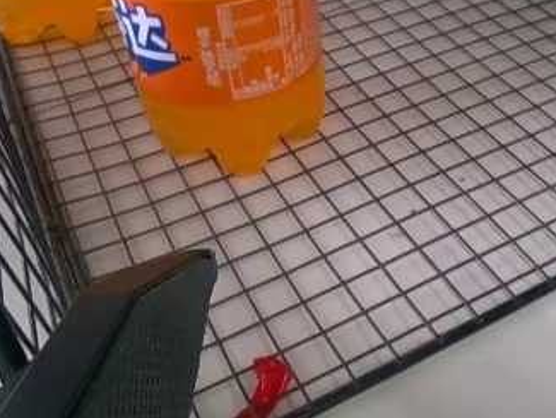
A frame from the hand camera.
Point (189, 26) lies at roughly 8 in from the camera.
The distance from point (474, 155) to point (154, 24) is 4 in.
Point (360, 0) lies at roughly 12 in from the camera.
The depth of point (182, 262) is 4 in.
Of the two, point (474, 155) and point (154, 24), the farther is point (474, 155).
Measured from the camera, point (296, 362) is 7 in away.
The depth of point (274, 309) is 8 in.
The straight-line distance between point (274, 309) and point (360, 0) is 7 in.
